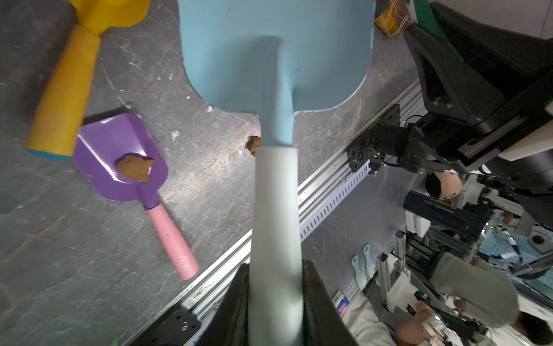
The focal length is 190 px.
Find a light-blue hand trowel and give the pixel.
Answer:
(275, 54)

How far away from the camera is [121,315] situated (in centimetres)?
25.9

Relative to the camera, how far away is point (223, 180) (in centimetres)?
28.4

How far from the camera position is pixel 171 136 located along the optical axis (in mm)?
232

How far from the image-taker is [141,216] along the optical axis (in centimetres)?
23.8

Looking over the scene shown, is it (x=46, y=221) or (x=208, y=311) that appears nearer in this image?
(x=46, y=221)

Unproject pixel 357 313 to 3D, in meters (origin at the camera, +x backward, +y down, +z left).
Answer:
(-0.826, 0.593, -0.346)

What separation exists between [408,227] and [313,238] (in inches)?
22.14

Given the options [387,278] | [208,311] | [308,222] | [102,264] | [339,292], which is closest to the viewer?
[102,264]

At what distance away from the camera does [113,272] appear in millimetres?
239

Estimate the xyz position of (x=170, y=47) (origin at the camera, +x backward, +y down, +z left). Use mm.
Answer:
(-208, -119, 113)

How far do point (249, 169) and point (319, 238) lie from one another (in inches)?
10.49

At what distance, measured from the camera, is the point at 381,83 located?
43.2cm

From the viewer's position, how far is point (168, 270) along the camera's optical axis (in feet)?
0.906

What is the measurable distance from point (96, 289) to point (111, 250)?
51 mm

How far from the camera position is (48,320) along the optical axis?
0.710 ft

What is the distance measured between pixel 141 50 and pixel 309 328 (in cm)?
25.3

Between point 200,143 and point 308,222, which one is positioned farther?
point 308,222
